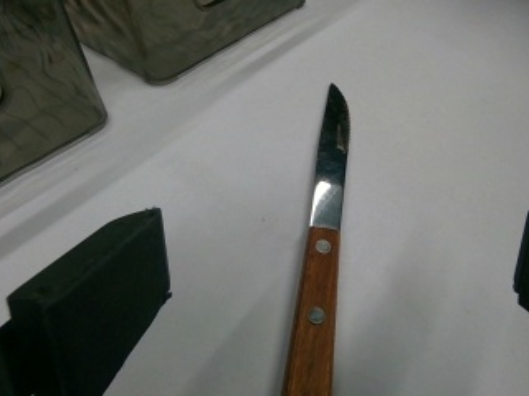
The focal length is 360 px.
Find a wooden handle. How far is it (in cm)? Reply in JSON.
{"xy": [309, 360], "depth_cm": 10.2}
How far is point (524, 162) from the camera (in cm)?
19.8
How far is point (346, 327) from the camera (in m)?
0.131
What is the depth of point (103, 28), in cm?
19.0
